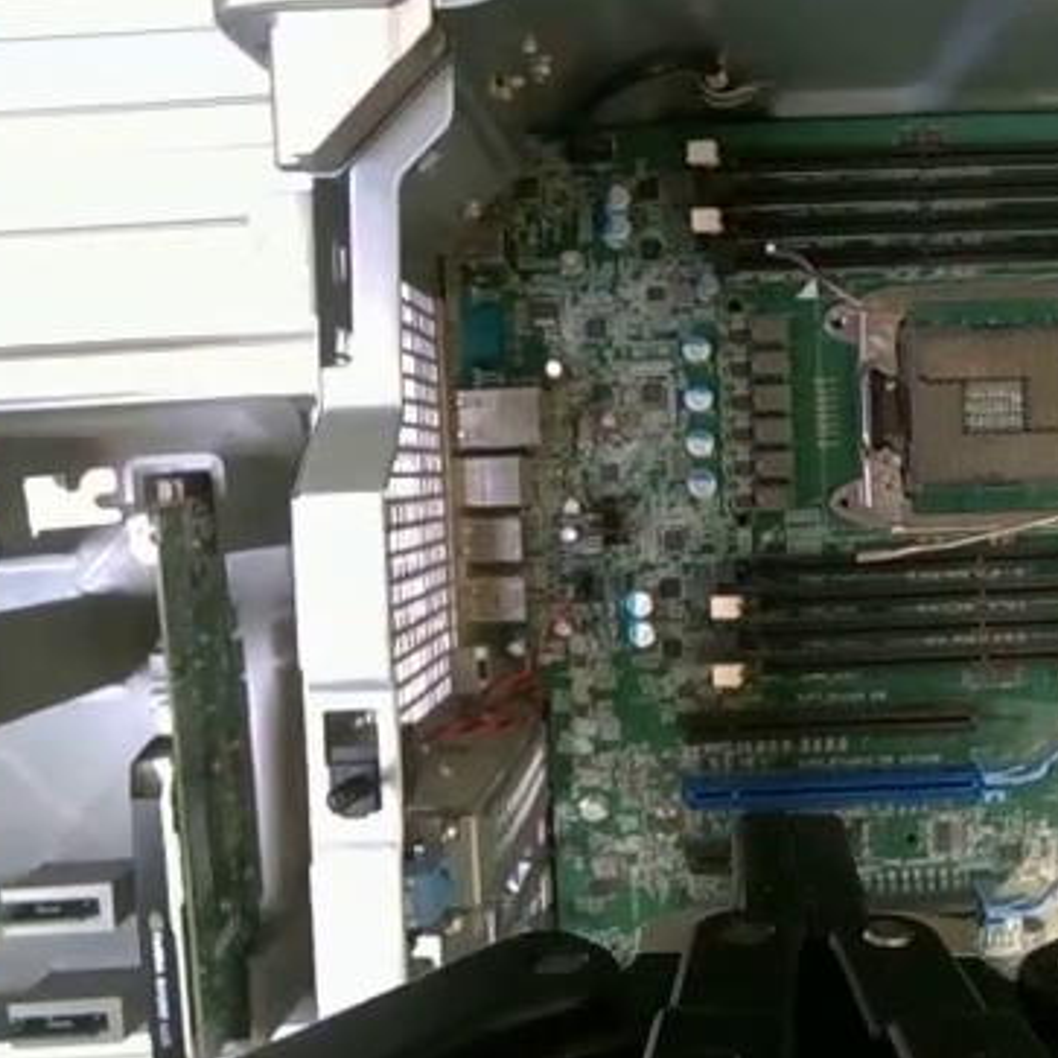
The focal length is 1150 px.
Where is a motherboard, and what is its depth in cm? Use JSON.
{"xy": [960, 485], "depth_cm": 35.5}
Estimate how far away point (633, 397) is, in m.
0.357
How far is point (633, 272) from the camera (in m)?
0.356
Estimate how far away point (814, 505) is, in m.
0.357
